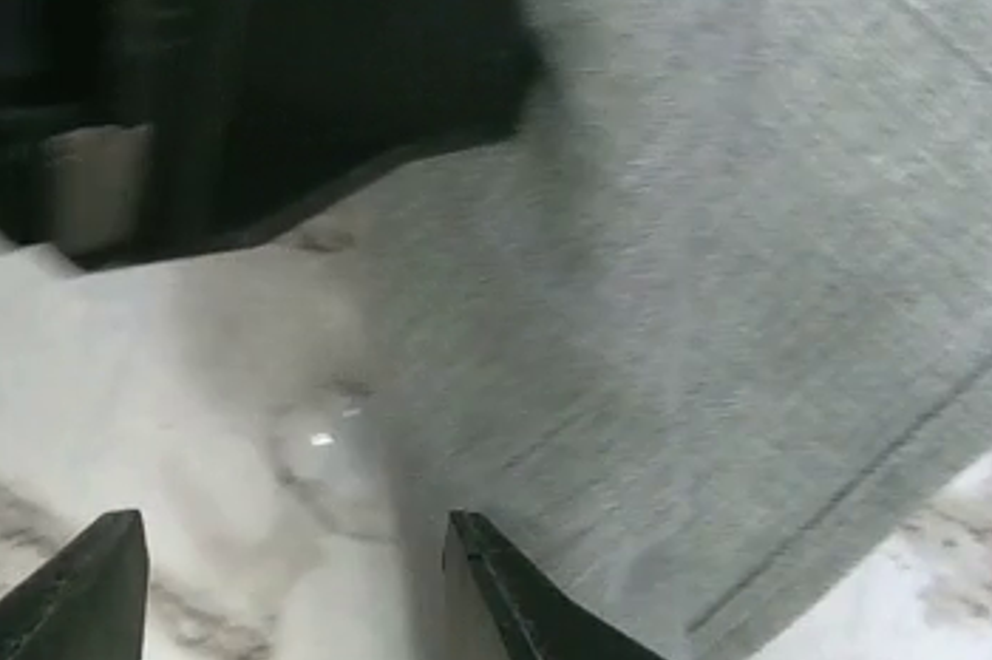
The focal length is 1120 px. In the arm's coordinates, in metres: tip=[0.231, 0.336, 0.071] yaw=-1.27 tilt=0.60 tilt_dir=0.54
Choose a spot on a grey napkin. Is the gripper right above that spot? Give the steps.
Grey napkin: at (851, 168)
Where the gripper would land: (352, 419)
Error right in the image ≈ 0.080 m
Error up in the image ≈ 0.044 m
Image right, in the arm's axes = (cos(yaw), sin(yaw)) = (cos(-1.27), sin(-1.27)) = (0.296, -0.955)
Image up, in the arm's axes = (-sin(yaw), cos(yaw)) = (0.955, 0.296)
Move = error right · image right + error up · image up = 0.080 · (0.296, -0.955) + 0.044 · (0.955, 0.296) = (0.066, -0.063) m
Goal = tip + move = (0.231, 0.336) + (0.066, -0.063) = (0.297, 0.273) m
Length of the move = √(0.066² + (-0.063)²) = 0.091 m
Lined up (within 0.02 m)? 0.091 ≥ 0.02, so no
